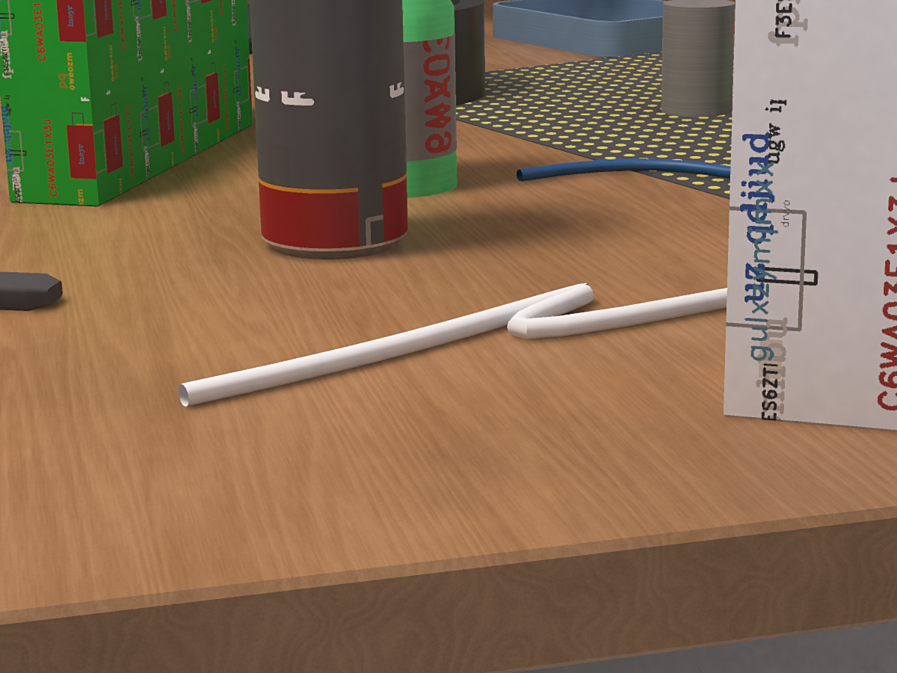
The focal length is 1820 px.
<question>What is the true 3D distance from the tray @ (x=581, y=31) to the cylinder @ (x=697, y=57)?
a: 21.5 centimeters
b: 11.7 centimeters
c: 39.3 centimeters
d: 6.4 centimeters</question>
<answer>a</answer>
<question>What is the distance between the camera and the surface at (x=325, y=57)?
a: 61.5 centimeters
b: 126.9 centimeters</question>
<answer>a</answer>
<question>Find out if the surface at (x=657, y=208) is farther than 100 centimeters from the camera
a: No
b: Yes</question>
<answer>a</answer>
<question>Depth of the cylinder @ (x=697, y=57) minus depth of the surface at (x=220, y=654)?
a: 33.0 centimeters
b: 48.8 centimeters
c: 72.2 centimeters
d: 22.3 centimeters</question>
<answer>b</answer>
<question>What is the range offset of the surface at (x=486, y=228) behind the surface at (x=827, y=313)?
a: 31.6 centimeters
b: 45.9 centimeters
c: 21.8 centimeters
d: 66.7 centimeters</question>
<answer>c</answer>
